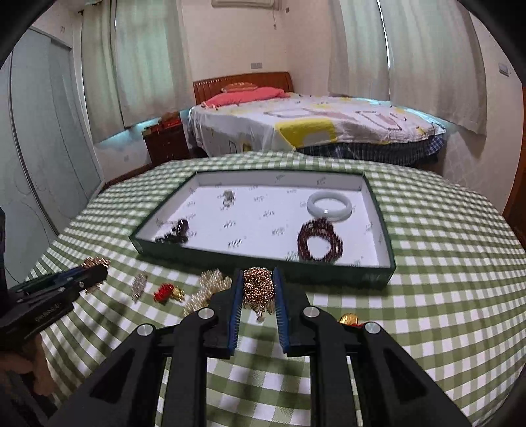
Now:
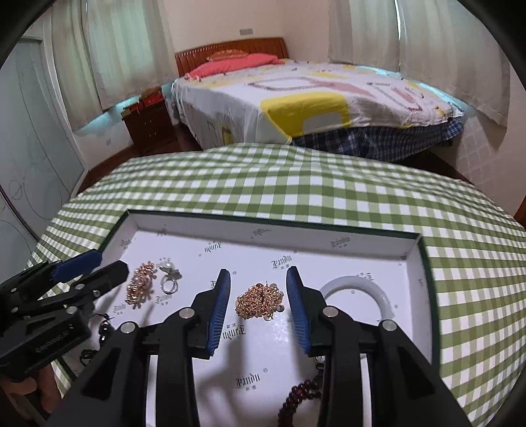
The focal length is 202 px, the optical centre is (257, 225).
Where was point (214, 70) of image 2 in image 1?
[228, 101]
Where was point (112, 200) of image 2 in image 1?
[168, 178]
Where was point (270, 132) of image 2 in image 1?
[281, 143]
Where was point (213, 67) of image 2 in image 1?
[227, 98]
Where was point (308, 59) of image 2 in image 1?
[310, 93]
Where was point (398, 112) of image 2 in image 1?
[377, 131]
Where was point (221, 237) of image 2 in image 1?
[258, 183]
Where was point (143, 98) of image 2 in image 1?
[162, 121]
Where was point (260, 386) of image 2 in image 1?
[285, 233]
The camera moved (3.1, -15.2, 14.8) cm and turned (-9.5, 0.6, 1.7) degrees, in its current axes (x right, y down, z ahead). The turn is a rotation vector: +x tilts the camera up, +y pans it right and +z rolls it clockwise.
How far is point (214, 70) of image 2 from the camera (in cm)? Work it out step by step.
Match in image 1: (228, 101)
Lens distortion: too large to triangulate
Depth ≈ 139.8 cm
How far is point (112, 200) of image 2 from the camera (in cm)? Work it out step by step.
Match in image 1: (168, 178)
Lens distortion: too large to triangulate
Depth ≈ 31.3 cm
